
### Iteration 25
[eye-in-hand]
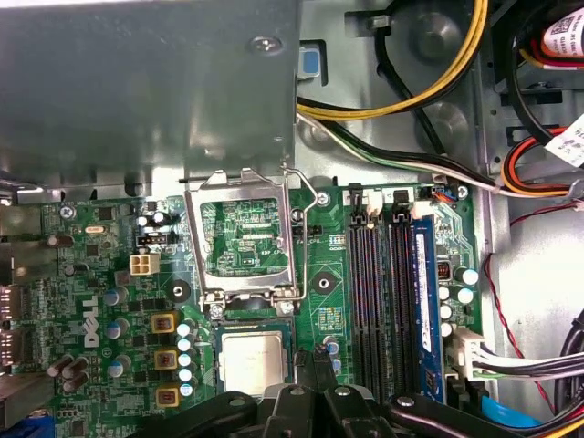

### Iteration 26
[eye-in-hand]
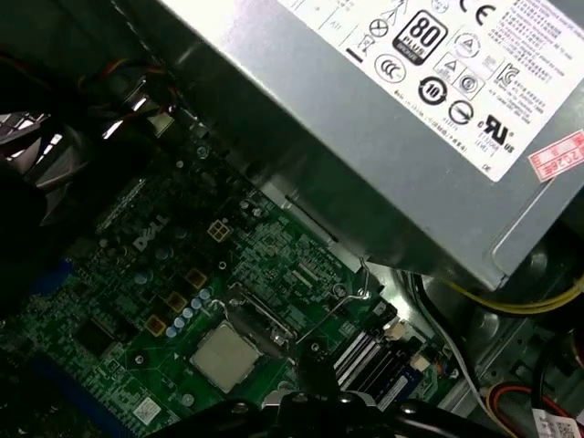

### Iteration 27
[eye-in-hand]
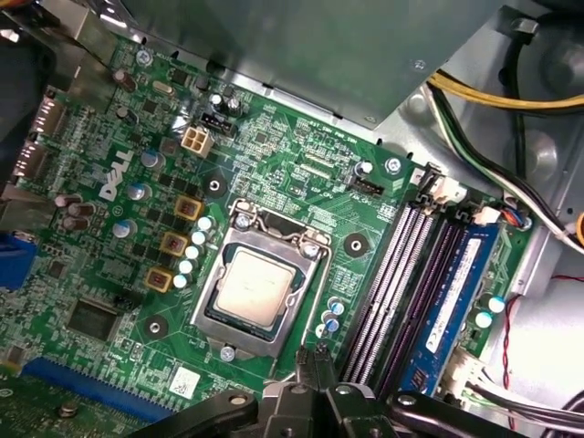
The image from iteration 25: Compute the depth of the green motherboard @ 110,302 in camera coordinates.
7.0 in
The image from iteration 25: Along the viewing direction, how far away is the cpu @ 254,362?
7.1 in
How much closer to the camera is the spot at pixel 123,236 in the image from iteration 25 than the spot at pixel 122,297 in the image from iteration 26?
1.3 in
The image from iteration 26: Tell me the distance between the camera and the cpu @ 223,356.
8.4 in
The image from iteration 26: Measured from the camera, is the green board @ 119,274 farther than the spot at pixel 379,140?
yes
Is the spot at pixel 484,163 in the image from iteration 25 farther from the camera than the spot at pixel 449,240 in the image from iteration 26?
yes
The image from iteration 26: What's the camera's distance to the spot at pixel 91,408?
8.2 in
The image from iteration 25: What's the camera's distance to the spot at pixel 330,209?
7.4 in
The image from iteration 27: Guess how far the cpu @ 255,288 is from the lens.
6.8 in
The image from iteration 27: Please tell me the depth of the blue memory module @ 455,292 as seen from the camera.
6.3 in
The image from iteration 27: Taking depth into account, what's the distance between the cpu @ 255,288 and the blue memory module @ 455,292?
3.6 in
